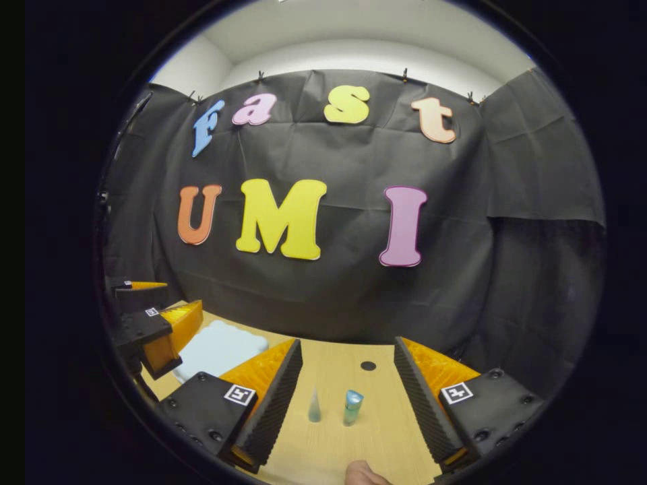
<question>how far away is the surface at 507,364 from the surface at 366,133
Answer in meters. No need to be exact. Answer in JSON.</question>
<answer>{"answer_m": 1.24}</answer>
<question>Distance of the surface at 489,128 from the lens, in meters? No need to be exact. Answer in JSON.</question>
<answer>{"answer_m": 0.69}</answer>
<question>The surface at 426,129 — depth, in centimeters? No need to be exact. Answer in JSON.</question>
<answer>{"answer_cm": 73}</answer>
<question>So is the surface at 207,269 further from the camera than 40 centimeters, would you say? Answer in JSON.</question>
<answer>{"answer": true}</answer>
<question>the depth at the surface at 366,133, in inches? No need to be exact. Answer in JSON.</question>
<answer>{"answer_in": 30}</answer>
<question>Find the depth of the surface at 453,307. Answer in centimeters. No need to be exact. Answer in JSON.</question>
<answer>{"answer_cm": 70}</answer>
